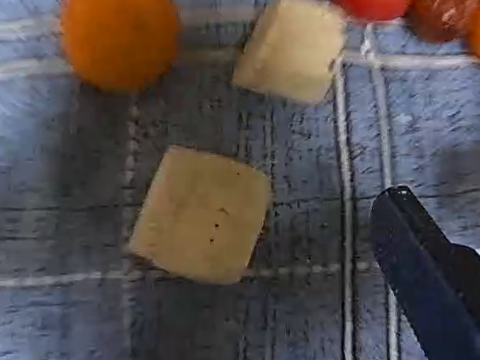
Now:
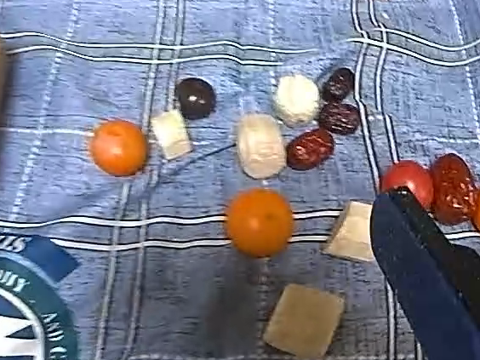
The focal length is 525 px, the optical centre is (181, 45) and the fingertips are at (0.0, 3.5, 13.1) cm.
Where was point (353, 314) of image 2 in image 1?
[286, 193]
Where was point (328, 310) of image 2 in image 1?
[244, 194]
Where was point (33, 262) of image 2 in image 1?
out of view
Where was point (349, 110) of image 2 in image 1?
out of view
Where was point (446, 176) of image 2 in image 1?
out of view
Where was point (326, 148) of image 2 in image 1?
out of view
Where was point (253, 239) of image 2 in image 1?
[109, 61]
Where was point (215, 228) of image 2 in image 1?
[52, 45]
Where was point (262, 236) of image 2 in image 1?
[125, 55]
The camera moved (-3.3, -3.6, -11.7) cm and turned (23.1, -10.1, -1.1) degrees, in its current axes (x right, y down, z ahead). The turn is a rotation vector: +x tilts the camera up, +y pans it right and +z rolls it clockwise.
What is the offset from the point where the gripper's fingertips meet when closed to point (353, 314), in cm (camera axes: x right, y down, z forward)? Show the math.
Same point in image 1: (286, 193)
Lens distortion: too large to triangulate
Depth by eye ≈ 23.6 cm
Right of the camera ≈ 9.0 cm
Down from the camera ≈ 14.0 cm
Offset = (right, down, depth) - fingertips = (9.0, 14.0, 23.6) - (0.0, 3.5, 13.1) = (9.0, 10.5, 10.5) cm
Would closing now pinch that exact spot? no
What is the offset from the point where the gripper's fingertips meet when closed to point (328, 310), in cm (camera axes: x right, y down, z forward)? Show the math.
Same point in image 1: (244, 194)
Lens distortion: too large to triangulate
Depth by eye ≈ 21.6 cm
Right of the camera ≈ 6.9 cm
Down from the camera ≈ 12.4 cm
Offset = (right, down, depth) - fingertips = (6.9, 12.4, 21.6) - (0.0, 3.5, 13.1) = (6.9, 8.9, 8.5) cm
Would closing now pinch that exact spot? no
